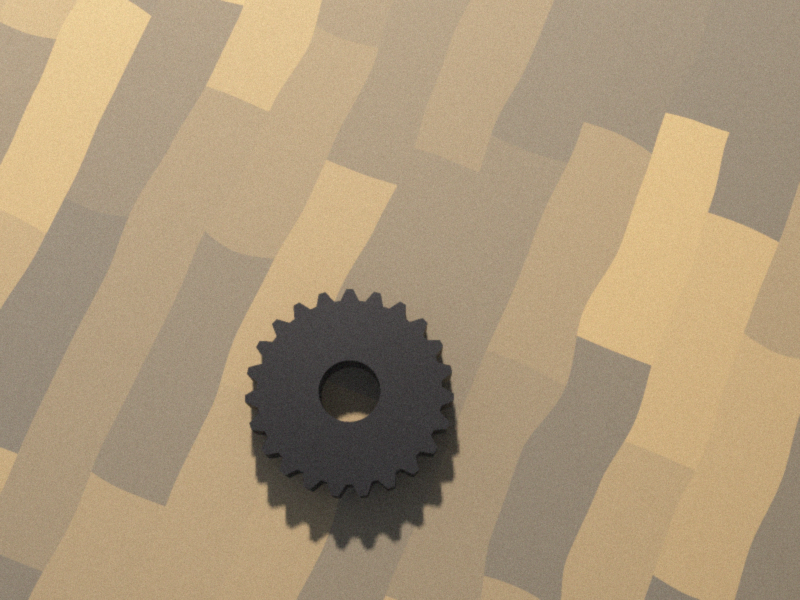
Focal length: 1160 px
Depth estimate for the gear at (329, 352), please. Roughly is fine. 25 centimeters
Checking: how far is the surface at (587, 503) from my camera right now? Roughly is fine. 25 centimeters
From the camera, how far is the surface at (79, 183)? Roughly is fine. 27 centimeters
What distance separates the surface at (314, 327) from the camera? Roughly is fine. 25 centimeters
